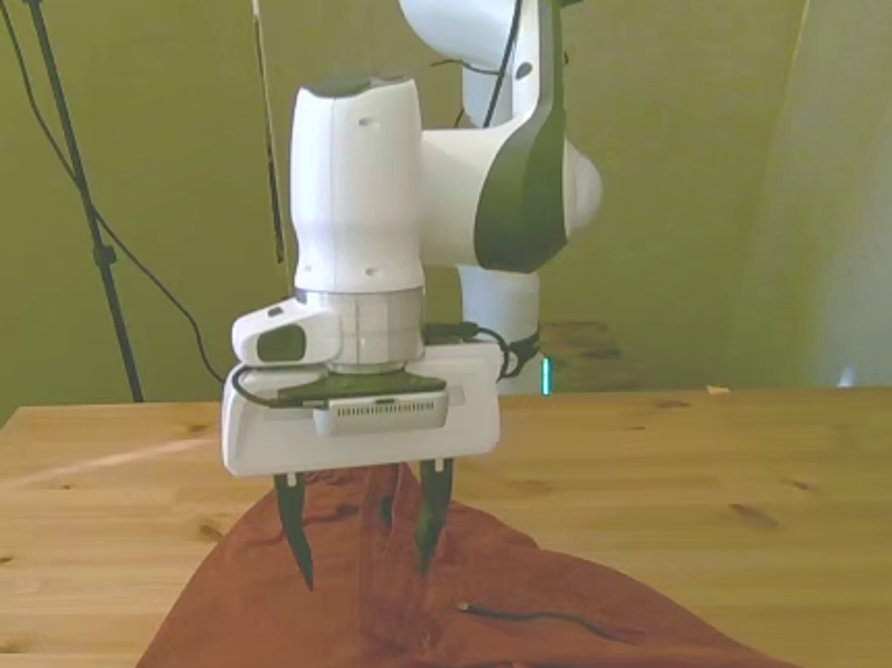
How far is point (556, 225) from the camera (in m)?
0.547
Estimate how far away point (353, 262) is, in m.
0.503
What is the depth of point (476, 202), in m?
0.543
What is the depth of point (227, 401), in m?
0.532
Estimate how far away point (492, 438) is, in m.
0.589
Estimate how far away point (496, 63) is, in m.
0.662
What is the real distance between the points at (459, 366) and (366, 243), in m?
0.113
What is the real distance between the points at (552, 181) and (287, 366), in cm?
21.2
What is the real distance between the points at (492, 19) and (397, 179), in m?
0.229
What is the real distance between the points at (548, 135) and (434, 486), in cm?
25.3
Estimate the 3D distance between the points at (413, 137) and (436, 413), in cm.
18.2
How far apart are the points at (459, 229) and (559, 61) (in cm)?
15.4
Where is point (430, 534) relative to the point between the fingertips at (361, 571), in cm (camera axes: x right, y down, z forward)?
5.2, -3.0, -1.1
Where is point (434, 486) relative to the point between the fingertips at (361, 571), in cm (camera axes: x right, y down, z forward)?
5.4, -6.6, -2.4
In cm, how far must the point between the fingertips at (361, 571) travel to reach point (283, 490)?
9.7
